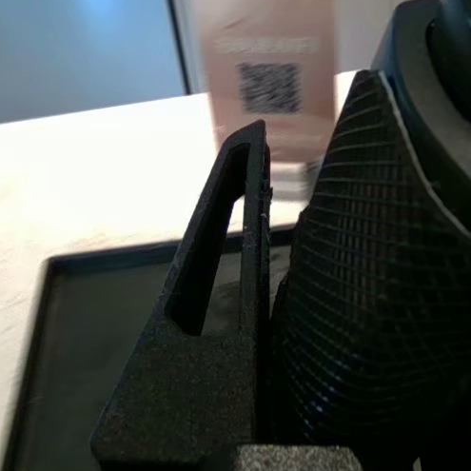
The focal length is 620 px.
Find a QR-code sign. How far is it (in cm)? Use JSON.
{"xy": [270, 94], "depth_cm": 46.4}
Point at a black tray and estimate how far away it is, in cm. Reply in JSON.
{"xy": [102, 286], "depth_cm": 42.1}
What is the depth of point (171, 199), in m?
0.499
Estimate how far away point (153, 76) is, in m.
1.900
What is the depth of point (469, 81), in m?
0.059
